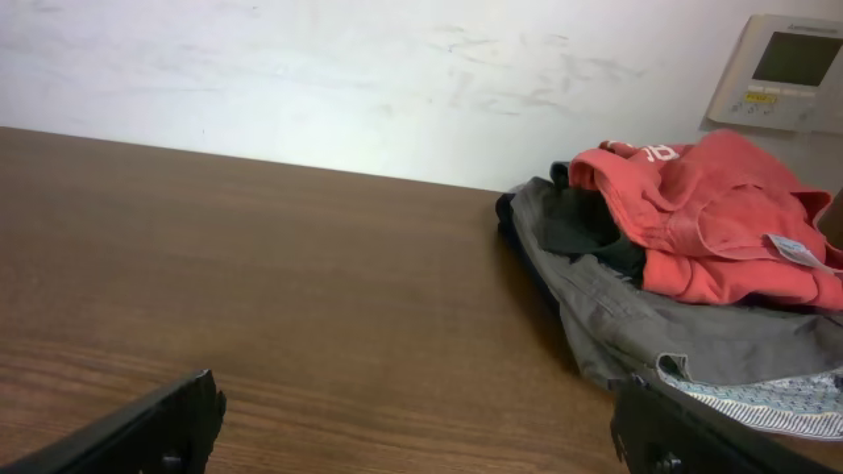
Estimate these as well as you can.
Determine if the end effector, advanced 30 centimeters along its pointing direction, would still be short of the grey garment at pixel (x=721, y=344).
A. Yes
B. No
B
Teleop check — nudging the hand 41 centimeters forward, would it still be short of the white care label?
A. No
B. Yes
A
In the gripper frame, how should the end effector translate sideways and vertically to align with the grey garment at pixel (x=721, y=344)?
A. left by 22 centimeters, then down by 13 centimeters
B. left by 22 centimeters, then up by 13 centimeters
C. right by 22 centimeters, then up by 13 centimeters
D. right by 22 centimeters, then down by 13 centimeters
D
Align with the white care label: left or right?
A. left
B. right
B
